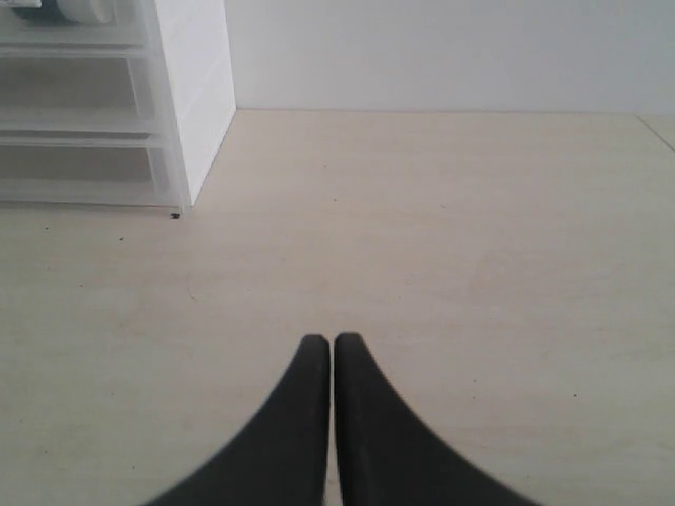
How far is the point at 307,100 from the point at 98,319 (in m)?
0.400

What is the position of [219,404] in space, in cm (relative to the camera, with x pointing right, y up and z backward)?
(-6.9, -10.3, -31.0)

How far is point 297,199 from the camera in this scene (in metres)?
0.499

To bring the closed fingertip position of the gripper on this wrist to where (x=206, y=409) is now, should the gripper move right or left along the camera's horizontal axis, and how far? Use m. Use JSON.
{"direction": "left", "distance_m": 0.076}

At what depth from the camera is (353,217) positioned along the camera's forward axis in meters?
0.474

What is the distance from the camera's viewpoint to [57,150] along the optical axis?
449 millimetres

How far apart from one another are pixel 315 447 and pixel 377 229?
1.280 ft

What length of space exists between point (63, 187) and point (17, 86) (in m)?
0.093

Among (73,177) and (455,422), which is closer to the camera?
(455,422)

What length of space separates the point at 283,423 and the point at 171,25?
1.330ft

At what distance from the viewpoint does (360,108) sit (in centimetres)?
67.2

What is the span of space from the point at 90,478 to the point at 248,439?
250 mm

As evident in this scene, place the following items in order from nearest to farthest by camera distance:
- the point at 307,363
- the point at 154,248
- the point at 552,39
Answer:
1. the point at 307,363
2. the point at 154,248
3. the point at 552,39

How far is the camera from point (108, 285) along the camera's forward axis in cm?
39.7

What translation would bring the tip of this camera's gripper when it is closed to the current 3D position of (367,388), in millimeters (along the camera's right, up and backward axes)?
(6, 4, 30)

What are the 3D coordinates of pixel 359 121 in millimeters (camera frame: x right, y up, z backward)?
(29, 137, -653)

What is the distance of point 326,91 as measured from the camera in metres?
0.660

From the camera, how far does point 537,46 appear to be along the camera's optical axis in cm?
61.9

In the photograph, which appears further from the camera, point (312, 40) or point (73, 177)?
point (312, 40)

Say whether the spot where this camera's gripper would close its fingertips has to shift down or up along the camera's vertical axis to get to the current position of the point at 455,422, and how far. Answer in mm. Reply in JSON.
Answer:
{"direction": "down", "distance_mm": 78}

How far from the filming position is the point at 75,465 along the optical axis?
279mm

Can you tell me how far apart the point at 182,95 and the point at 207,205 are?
0.102 metres

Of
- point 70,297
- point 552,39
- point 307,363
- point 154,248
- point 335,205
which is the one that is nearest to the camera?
point 307,363

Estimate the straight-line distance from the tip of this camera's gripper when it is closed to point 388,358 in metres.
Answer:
0.227

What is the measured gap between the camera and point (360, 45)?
0.624m

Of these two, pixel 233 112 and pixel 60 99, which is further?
pixel 233 112

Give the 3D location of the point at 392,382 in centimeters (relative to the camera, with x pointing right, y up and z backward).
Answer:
(3.5, -9.4, -32.4)
